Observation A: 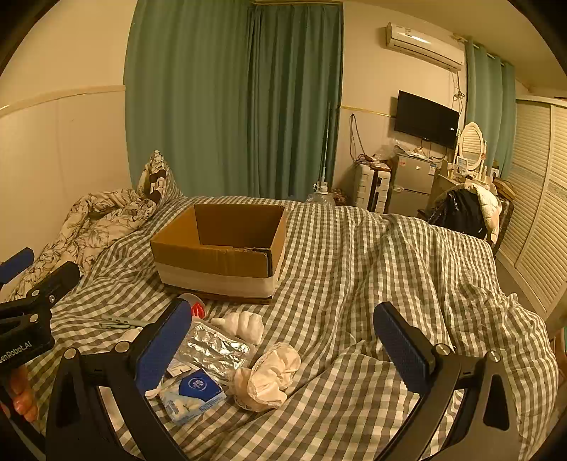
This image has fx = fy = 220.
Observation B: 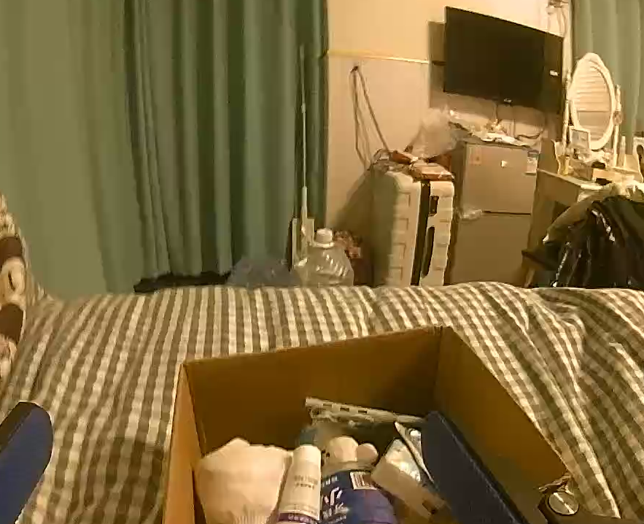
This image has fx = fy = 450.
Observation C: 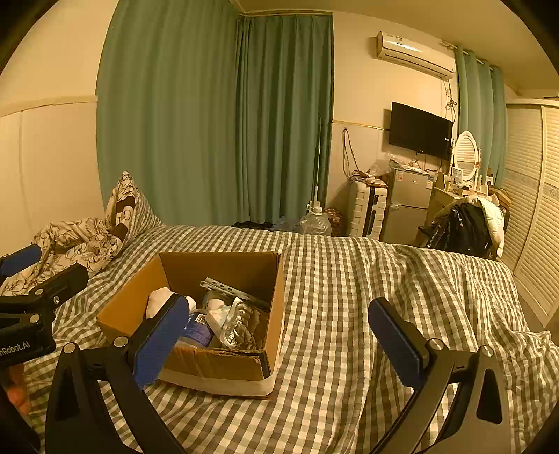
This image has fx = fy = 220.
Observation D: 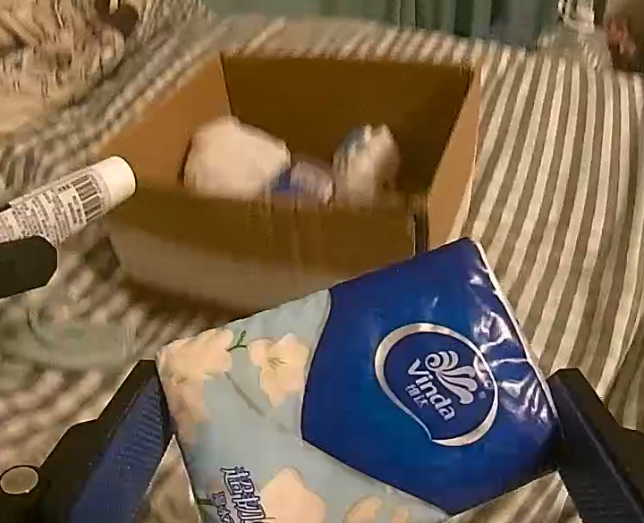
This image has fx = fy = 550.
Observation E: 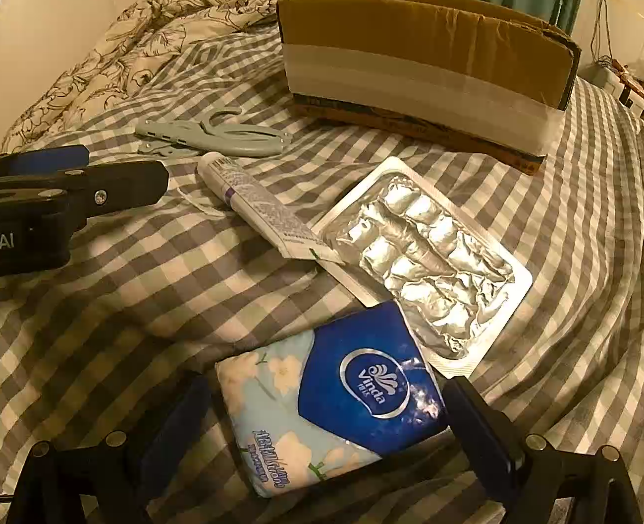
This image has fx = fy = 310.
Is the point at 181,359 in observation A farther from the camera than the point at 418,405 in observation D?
Yes.

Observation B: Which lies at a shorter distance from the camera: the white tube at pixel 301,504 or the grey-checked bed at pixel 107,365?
The white tube.

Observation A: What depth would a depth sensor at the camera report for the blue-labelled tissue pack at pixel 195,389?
18.7 cm.

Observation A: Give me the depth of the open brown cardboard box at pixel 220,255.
31.1 cm.

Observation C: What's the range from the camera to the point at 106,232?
45.8 cm.

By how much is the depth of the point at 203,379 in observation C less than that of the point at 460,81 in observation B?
179.2 cm.

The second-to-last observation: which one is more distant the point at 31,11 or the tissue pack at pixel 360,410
The point at 31,11.

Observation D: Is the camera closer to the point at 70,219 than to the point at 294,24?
Yes.

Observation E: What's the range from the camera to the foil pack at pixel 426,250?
12.5 cm.

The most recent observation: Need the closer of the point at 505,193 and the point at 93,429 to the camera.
The point at 93,429.

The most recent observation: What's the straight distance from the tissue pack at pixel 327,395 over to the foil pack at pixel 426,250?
7.2 cm.

